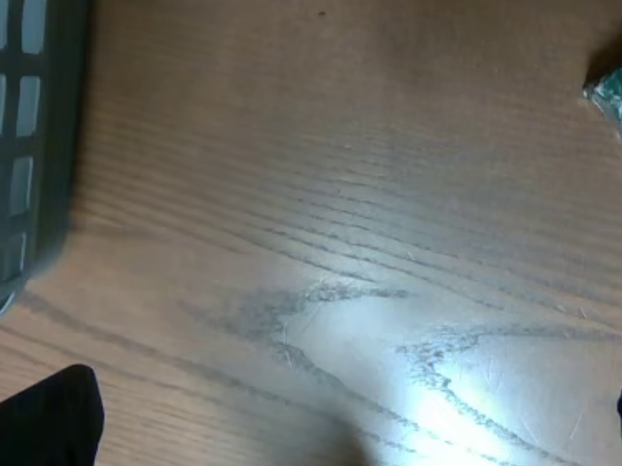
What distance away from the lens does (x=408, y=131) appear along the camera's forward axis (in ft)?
0.84

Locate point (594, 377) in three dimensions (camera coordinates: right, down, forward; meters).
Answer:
(0.141, 0.072, 0.259)

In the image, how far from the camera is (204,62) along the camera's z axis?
27.5cm

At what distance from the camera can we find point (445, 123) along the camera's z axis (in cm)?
25.1

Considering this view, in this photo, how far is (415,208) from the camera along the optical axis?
264 millimetres

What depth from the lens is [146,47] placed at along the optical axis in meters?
0.28

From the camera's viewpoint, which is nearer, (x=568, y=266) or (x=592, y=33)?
(x=592, y=33)

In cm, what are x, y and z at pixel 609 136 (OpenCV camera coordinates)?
(13.7, -4.4, 23.4)

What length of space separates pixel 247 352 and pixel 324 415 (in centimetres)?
5.4

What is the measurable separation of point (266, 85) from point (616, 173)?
0.17 metres

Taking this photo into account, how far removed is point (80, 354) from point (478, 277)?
9.22 inches

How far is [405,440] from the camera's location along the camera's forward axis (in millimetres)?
291

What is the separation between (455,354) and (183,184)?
168 mm

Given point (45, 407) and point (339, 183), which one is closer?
point (45, 407)

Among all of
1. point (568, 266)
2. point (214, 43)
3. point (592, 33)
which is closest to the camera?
point (592, 33)

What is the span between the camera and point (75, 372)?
0.311 ft

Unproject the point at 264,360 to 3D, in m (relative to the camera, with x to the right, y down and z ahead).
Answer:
(-0.025, 0.070, 0.302)

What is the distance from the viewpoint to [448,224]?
0.26 m

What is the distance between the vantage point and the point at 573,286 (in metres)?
0.25

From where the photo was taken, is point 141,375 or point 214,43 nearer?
point 214,43

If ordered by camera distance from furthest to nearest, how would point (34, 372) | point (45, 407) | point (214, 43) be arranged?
1. point (34, 372)
2. point (214, 43)
3. point (45, 407)

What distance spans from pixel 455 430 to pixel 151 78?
0.799ft

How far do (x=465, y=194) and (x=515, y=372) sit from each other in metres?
0.10
